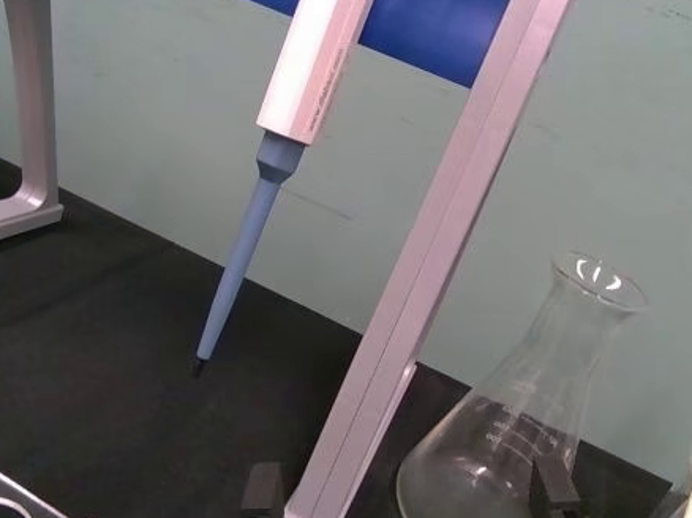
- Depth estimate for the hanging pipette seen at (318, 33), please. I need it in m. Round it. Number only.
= 0.23
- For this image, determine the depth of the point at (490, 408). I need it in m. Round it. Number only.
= 0.28
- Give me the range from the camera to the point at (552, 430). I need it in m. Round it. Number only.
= 0.26
